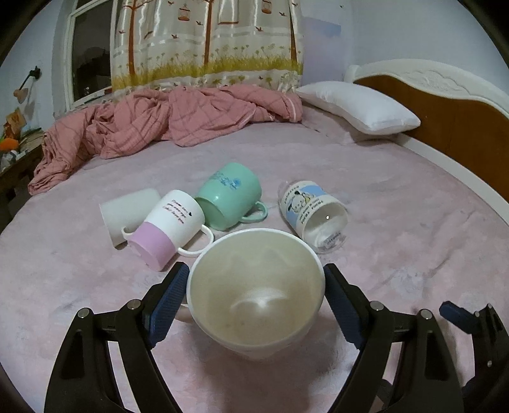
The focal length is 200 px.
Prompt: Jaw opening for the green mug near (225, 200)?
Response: 10.6 cm.

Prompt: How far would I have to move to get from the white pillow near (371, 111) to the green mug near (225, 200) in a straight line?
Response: 70.5 cm.

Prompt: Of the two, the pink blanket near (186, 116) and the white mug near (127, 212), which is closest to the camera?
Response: The white mug.

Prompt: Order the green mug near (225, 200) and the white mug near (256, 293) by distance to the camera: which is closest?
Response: The white mug.

